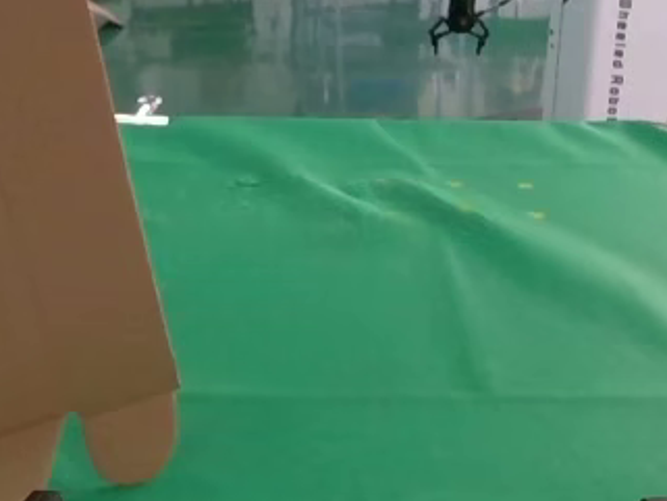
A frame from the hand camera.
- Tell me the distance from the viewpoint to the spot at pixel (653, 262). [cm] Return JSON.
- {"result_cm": 59.0}
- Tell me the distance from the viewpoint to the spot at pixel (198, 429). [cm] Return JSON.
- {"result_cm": 42.8}
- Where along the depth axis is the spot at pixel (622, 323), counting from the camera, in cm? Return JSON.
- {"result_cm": 52.3}
